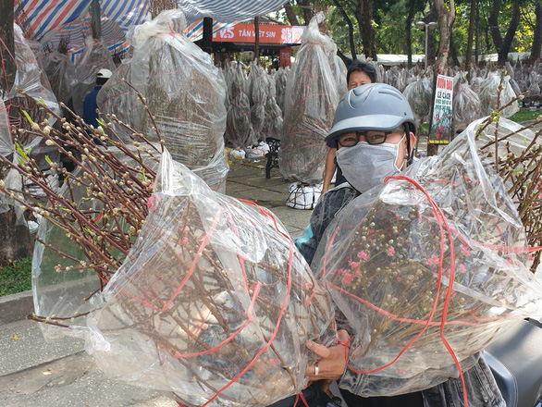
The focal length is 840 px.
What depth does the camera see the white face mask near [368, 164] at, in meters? 2.365 meters
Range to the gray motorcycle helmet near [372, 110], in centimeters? 235.9 centimeters
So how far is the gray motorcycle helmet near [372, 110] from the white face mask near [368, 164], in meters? 0.151 meters
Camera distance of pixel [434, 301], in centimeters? 200.1 centimeters
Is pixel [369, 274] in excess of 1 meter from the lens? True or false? True
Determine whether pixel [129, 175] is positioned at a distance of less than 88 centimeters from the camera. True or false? False
